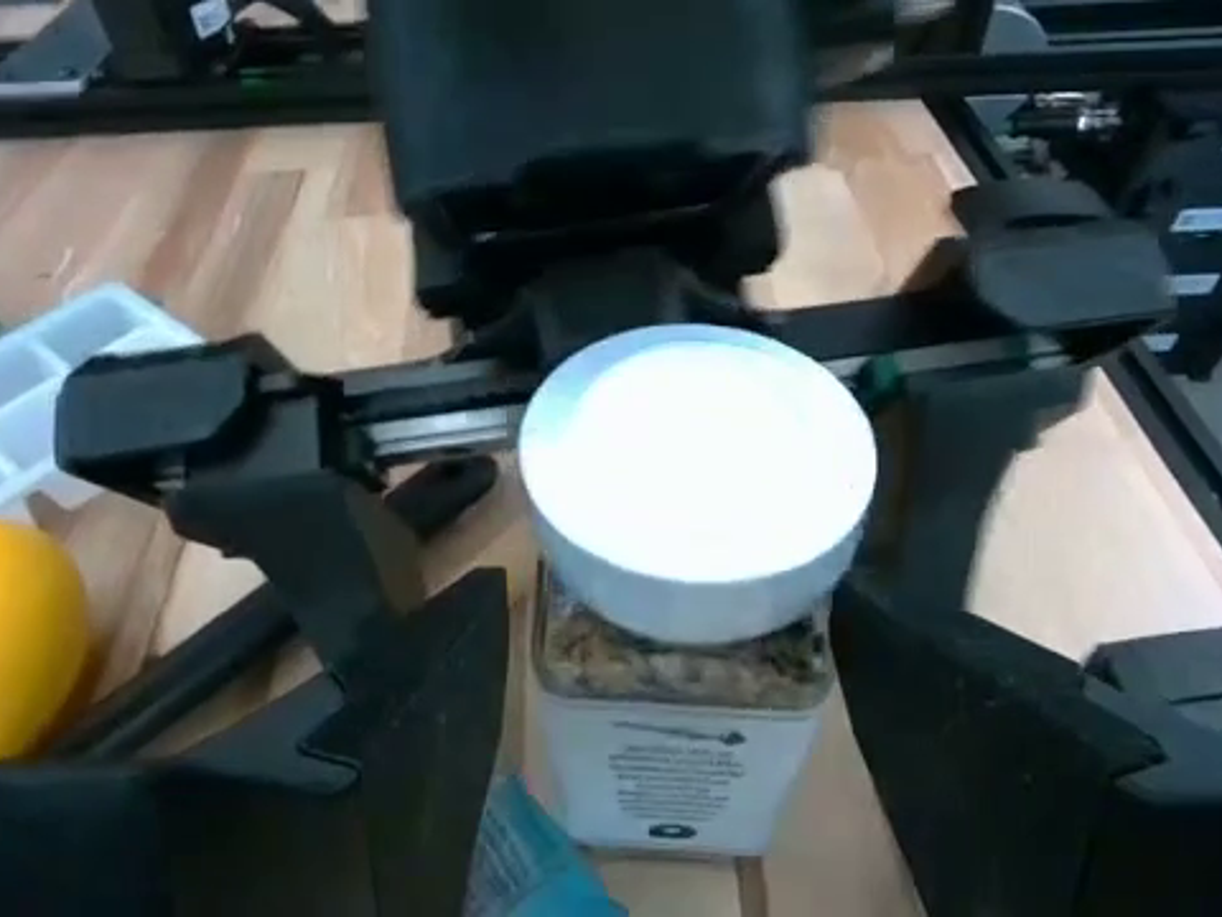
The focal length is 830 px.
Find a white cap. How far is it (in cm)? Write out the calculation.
Position in the image: (696, 441)
Edges: (525, 483), (874, 483)
Size in the image = 874 - 525 = 349 px
Physical size ≈ 3.9 cm
Distance from the camera = focal length * physical size / size in the image = 830 * 3.9 / 349 = 9.3 cm
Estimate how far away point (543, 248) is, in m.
0.123
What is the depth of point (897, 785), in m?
0.084
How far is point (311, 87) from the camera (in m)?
0.395
